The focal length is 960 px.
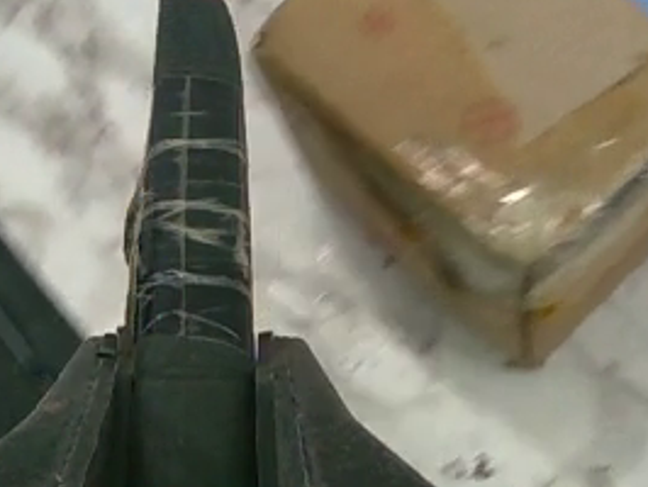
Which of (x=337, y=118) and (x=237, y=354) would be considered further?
(x=337, y=118)

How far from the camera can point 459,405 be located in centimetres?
41.2

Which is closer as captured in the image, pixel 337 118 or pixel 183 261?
pixel 183 261

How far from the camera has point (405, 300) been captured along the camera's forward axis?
0.43 m

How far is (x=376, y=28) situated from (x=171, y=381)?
23.7 centimetres

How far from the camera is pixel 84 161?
19.59 inches

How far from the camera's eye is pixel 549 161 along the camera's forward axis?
307mm

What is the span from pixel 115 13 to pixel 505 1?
0.27 metres

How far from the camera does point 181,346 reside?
0.13m

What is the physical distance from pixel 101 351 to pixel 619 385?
0.31 metres

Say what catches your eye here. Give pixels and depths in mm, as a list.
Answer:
- knife (196, 181): 150 mm

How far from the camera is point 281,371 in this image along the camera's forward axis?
0.12 metres

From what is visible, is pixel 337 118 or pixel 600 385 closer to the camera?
pixel 337 118

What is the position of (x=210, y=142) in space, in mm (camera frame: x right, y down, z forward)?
(-19, -17, 157)

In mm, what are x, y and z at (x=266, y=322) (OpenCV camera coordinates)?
(-27, 37, 443)

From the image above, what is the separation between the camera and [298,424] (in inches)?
4.01

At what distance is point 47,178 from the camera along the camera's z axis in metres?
0.50

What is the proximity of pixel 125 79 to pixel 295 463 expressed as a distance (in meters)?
0.45
